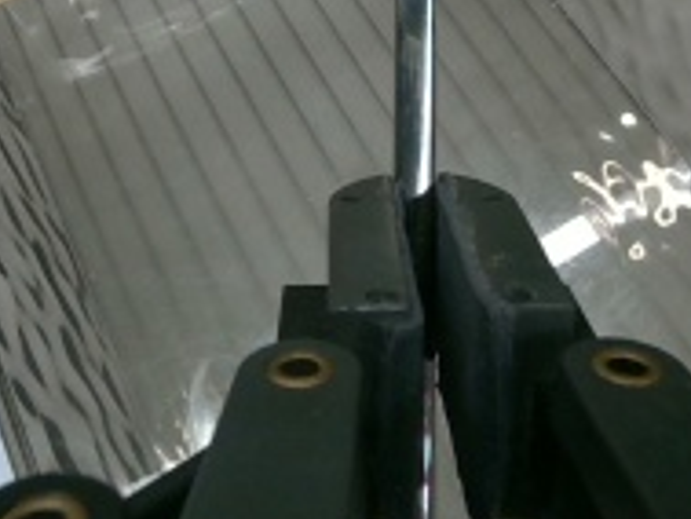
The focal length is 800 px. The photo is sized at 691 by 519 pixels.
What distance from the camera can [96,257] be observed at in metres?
0.20

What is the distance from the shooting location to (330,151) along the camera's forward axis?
8.23 inches

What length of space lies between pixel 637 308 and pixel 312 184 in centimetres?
8.6

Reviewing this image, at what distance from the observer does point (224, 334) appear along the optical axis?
0.20 metres

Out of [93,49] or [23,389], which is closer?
[23,389]

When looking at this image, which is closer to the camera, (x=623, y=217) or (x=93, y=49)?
(x=623, y=217)

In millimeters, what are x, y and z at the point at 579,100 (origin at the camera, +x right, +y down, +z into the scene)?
(62, -43, 208)

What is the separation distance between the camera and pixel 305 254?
0.20m

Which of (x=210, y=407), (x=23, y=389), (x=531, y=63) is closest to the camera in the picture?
(x=23, y=389)

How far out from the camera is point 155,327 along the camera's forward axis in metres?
0.20

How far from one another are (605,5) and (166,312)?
0.443ft

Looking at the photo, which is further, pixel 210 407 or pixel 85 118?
pixel 85 118

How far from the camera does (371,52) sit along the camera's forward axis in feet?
0.71

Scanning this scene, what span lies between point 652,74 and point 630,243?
0.138ft

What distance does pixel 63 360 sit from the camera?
6.14 inches

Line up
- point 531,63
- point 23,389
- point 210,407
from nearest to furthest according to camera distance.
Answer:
point 23,389, point 210,407, point 531,63

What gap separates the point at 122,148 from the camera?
0.705 ft

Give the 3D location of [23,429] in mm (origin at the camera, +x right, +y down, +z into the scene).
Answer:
(-44, 23, 110)

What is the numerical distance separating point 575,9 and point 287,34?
8.0cm

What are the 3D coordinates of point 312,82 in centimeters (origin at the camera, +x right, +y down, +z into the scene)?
(-0.9, -4.9, 21.6)

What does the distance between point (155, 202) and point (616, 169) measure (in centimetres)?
12.0

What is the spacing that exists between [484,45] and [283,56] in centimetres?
5.6

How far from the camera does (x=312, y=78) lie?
21.6cm
